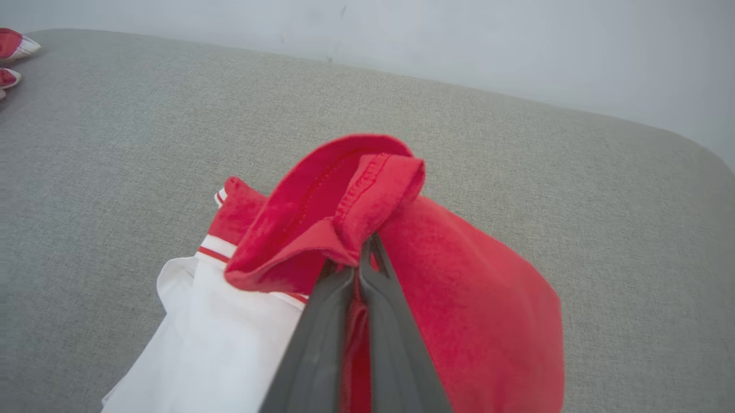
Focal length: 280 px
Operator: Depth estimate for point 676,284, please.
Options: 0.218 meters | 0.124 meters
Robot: 0.218 meters
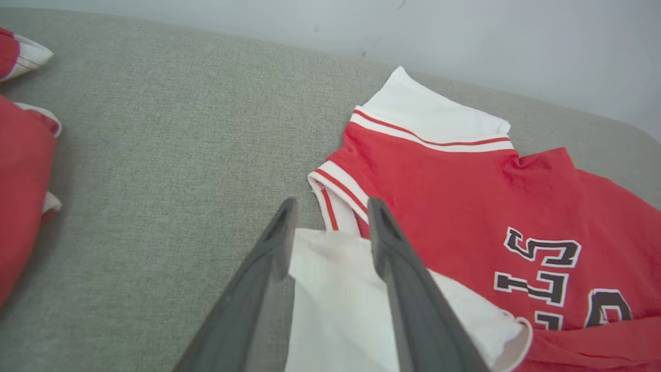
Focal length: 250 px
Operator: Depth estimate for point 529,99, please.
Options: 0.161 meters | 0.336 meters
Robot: 0.336 meters
